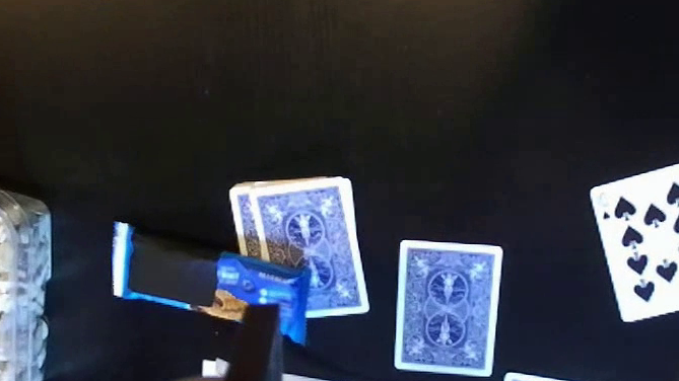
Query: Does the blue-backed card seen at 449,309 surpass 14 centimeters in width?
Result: no
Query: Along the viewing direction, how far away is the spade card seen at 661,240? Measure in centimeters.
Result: approx. 44.8 centimeters
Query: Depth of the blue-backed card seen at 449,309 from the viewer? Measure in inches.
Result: approx. 19.0 inches
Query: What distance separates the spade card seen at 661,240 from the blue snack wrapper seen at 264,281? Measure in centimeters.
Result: approx. 24.5 centimeters
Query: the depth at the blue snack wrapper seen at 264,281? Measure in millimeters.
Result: approx. 479 millimeters
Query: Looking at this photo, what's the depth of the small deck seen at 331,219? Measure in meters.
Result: approx. 0.471 meters
